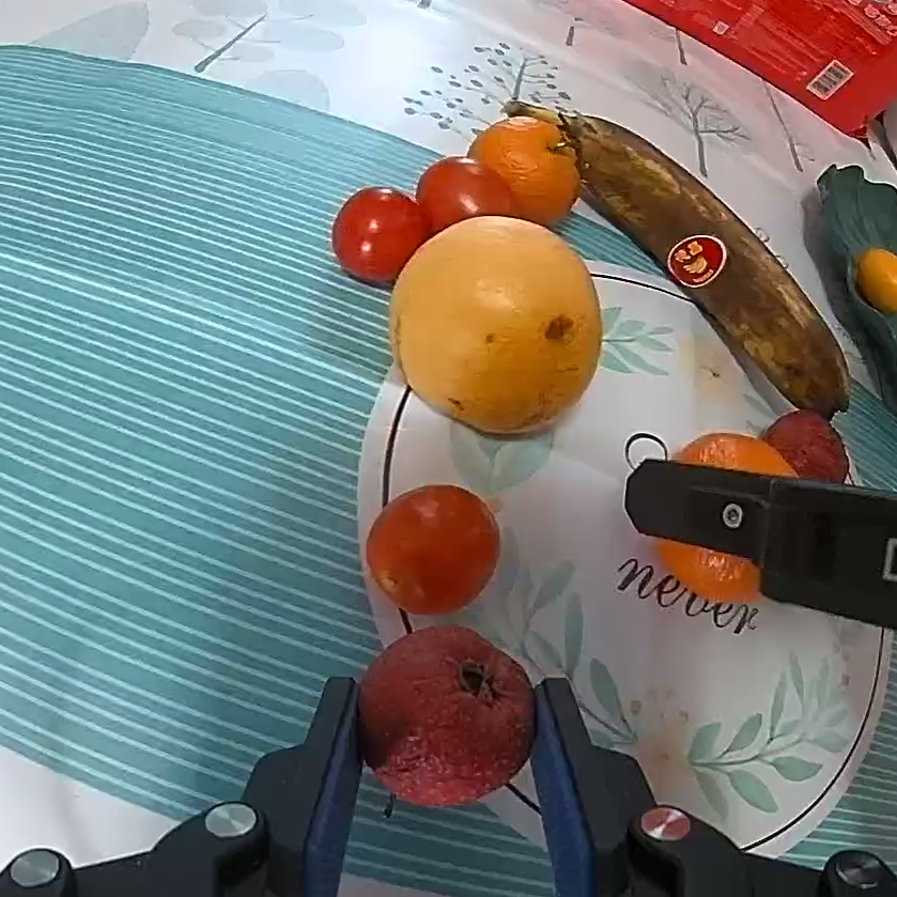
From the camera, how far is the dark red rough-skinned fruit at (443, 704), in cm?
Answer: 10.6 cm
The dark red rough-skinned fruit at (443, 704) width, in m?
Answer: 0.030 m
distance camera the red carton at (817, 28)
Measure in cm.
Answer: 32.2 cm
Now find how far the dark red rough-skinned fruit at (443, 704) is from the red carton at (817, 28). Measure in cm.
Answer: 54.4 cm
